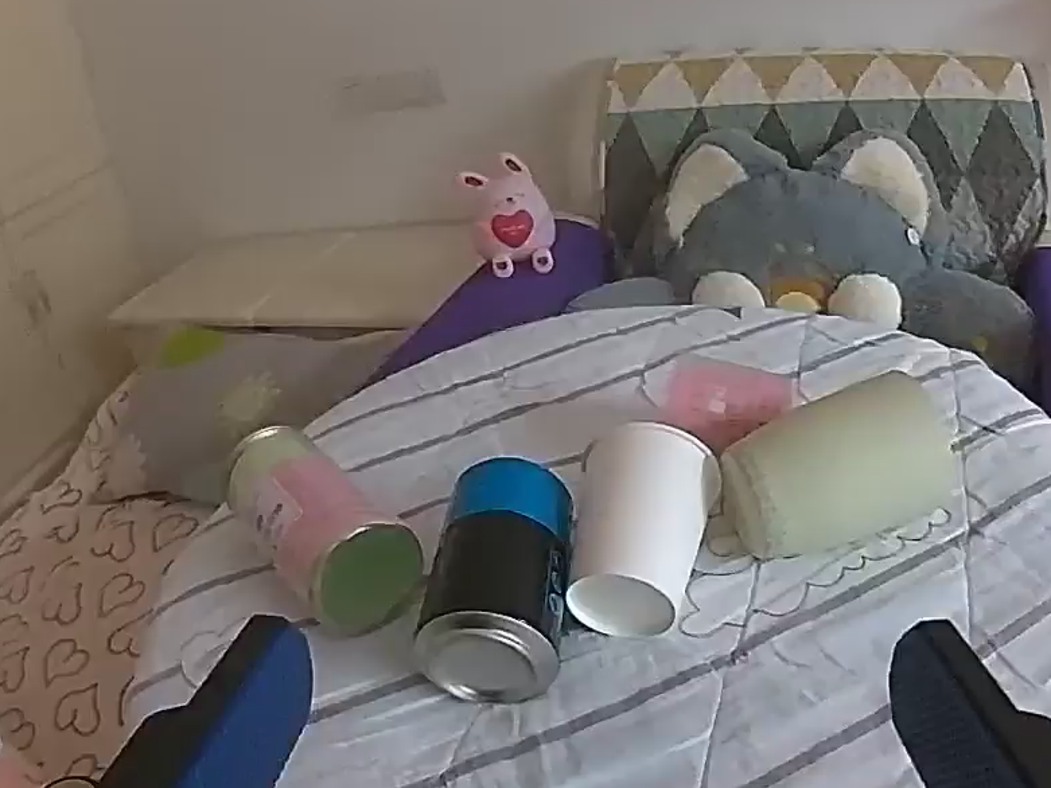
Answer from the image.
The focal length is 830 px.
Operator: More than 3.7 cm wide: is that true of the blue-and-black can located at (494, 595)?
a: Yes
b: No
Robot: a
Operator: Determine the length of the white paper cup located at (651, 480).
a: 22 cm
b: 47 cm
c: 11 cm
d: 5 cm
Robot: c
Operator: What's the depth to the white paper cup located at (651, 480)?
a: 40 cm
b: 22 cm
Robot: a
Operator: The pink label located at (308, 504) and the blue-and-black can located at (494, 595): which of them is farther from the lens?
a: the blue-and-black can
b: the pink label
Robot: b
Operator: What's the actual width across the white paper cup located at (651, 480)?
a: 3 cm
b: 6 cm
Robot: b
